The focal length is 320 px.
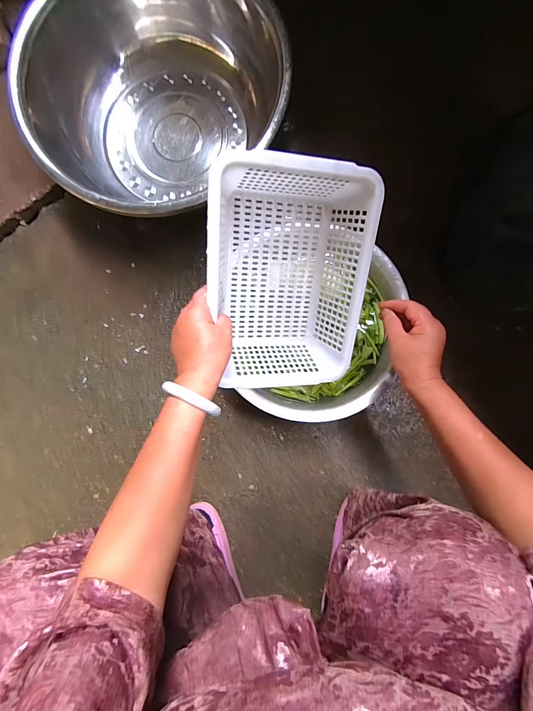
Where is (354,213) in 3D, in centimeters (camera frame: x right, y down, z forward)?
(12.1, -19.4, 43.7)

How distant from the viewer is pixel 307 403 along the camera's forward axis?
601 mm

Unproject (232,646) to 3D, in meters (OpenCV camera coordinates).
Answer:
(-0.033, 0.277, 0.305)

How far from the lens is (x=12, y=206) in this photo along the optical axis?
0.743 metres

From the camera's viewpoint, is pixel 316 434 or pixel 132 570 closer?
pixel 132 570

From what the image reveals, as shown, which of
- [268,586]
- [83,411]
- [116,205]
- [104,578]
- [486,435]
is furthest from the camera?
[83,411]

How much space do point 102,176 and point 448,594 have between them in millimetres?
846

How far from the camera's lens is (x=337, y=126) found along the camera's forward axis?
0.760 metres

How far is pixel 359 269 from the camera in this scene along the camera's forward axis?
0.444 meters

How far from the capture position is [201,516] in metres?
0.598

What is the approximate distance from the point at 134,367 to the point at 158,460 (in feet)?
1.302

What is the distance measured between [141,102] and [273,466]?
823 mm

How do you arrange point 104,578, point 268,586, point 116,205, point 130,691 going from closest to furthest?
1. point 130,691
2. point 104,578
3. point 116,205
4. point 268,586

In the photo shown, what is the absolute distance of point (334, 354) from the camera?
0.524 metres

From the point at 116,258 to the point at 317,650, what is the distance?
744 millimetres

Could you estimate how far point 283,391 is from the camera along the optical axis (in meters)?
0.596

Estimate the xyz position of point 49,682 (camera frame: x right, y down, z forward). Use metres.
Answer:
(-0.142, 0.213, 0.209)

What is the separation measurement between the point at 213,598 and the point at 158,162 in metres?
0.834

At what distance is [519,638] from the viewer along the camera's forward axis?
0.747ft

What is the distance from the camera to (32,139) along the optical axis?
1.801 feet

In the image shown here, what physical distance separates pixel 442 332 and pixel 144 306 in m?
0.569

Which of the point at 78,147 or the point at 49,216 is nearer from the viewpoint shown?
the point at 78,147

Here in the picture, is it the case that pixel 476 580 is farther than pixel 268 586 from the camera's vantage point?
No
